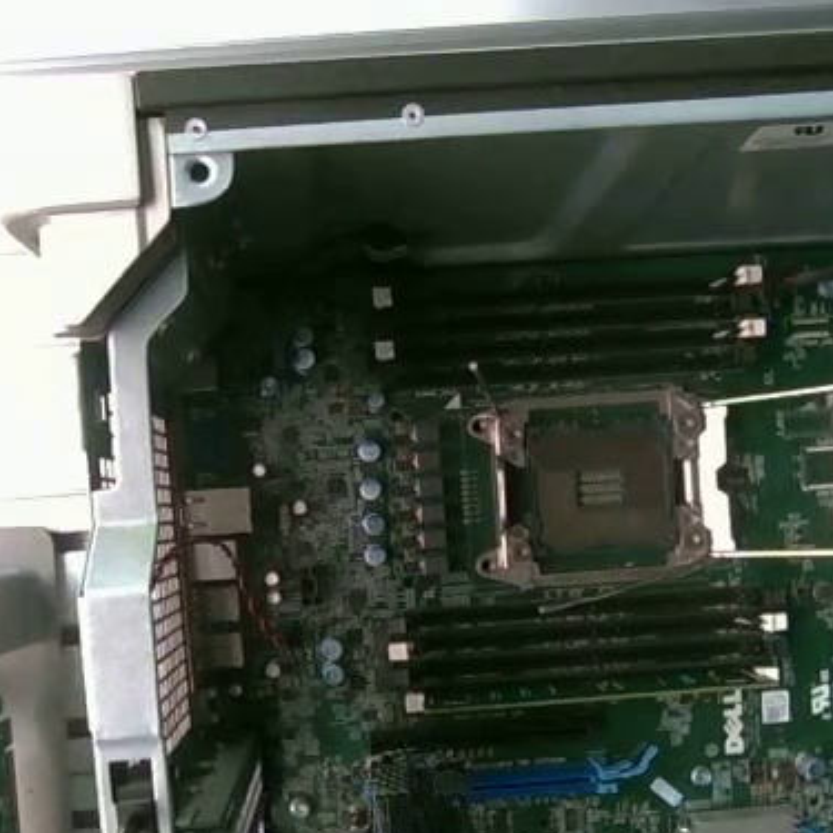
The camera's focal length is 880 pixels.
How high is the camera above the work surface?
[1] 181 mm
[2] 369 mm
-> [2] 369 mm
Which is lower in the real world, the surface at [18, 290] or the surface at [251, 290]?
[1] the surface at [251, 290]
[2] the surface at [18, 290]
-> [2] the surface at [18, 290]
